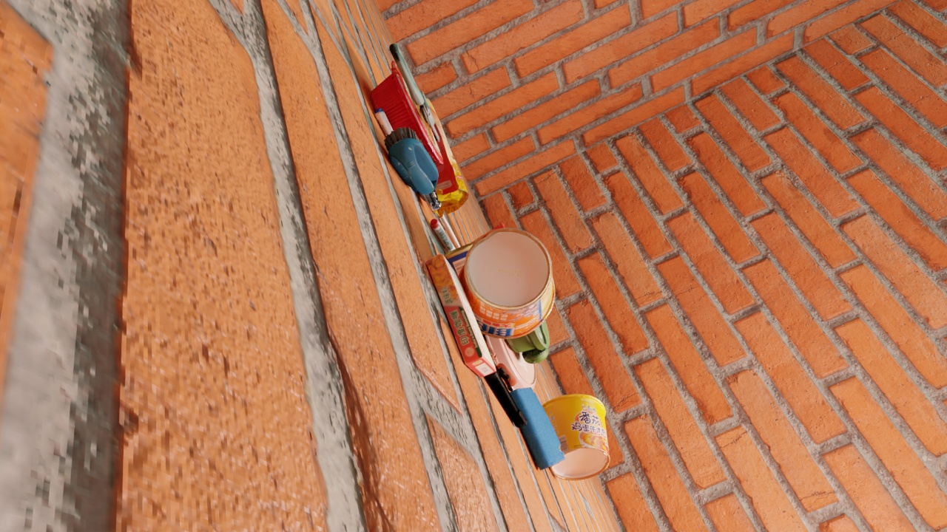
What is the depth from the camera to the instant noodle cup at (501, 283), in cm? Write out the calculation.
Opposite edges: (507, 228), (507, 339)
Physical size across the line of sight: about 16.0 cm
Apparent size = 339 - 228 = 111 px
Focal length: about 680 px
Distance = focal length * physical size / apparent size = 680 * 16.0 / 111 = 98.0 cm
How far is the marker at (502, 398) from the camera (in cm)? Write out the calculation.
Opposite edges: (492, 372), (520, 428)
Physical size across the line of sight: about 9.1 cm
Apparent size = sqrt((520 - 492)^2 + (428 - 372)^2) = 63 px
Distance = focal length * physical size / apparent size = 680 * 9.1 / 63 = 98.2 cm
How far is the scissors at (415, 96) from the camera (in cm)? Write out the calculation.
Opposite edges: (389, 45), (439, 139)
Physical size across the line of sight: about 17.8 cm
Apparent size = sqrt((439 - 389)^2 + (139 - 45)^2) = 106 px
Distance = focal length * physical size / apparent size = 680 * 17.8 / 106 = 114.2 cm
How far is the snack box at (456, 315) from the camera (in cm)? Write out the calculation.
Opposite edges: (434, 256), (484, 376)
Physical size across the line of sight: about 17.2 cm
Apparent size = sqrt((484 - 434)^2 + (376 - 256)^2) = 130 px
Distance = focal length * physical size / apparent size = 680 * 17.2 / 130 = 90.0 cm
